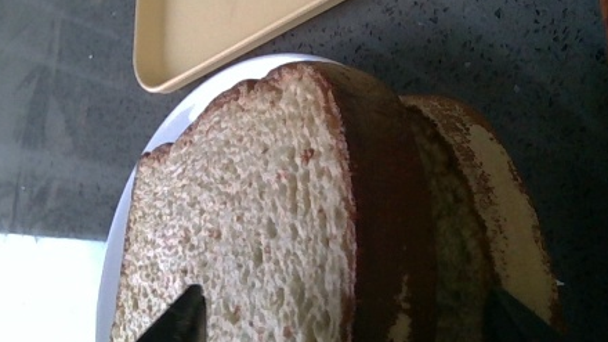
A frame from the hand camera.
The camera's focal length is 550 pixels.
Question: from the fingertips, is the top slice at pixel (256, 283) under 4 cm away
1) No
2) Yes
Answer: 2) Yes

